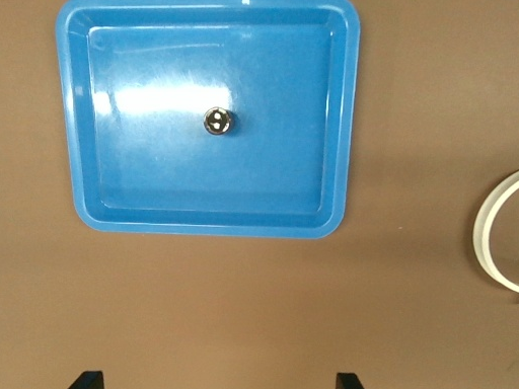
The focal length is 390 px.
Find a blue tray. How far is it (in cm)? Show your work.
Position in the image: (212, 225)
Endpoints: (65, 119), (353, 119)
Apparent size = 353 - 65 = 288 px
Actual size ~ 33.8 cm
Depth = focal length * actual size / apparent size = 390 * 33.8 / 288 = 45.8 cm
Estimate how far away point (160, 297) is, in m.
0.550
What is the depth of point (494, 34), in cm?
42.6
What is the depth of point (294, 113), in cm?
46.6
